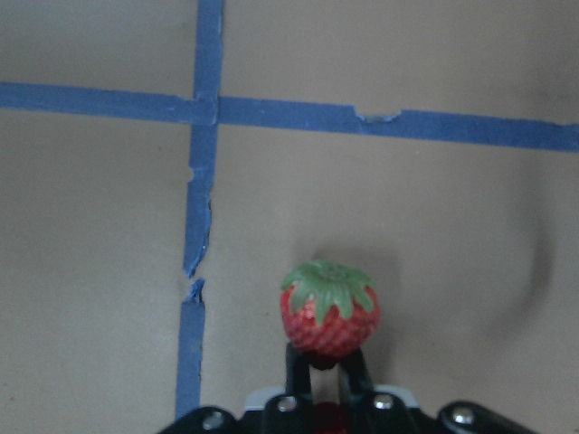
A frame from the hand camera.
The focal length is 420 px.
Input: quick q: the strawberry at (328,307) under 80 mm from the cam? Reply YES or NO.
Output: NO
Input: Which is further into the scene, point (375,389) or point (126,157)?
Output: point (126,157)
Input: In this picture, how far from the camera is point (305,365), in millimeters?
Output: about 139 mm
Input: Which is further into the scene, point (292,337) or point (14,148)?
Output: point (14,148)
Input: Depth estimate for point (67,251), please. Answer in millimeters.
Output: about 163 mm
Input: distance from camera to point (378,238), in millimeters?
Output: about 154 mm
